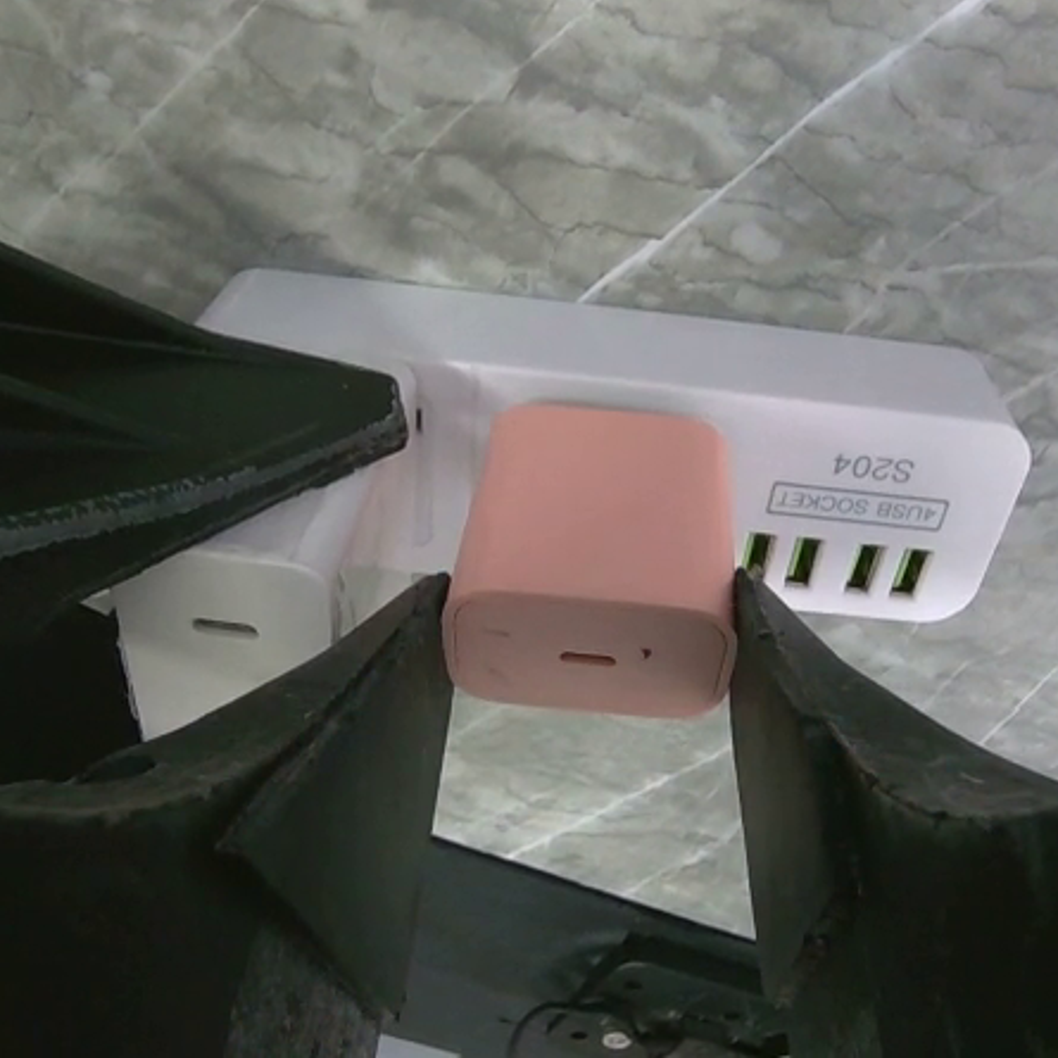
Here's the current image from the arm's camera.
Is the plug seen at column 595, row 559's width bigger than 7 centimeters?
Nope.
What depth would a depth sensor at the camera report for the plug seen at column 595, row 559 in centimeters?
Roughly 13 centimeters.
